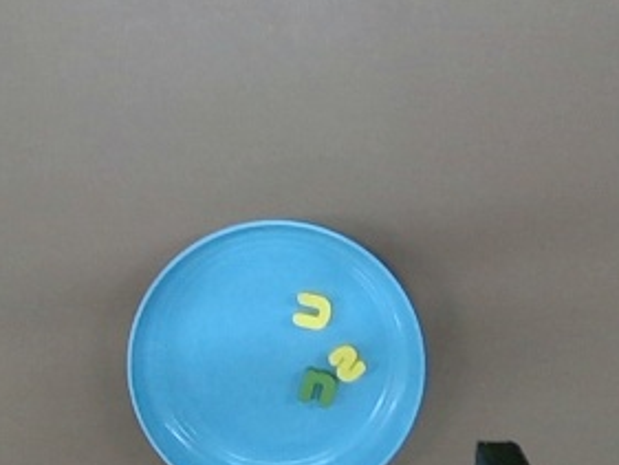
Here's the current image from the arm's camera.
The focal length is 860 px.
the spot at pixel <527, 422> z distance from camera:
0.615m
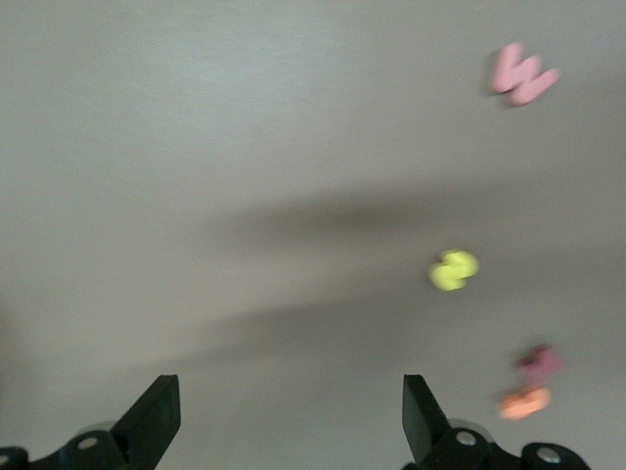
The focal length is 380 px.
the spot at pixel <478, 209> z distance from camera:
0.243m
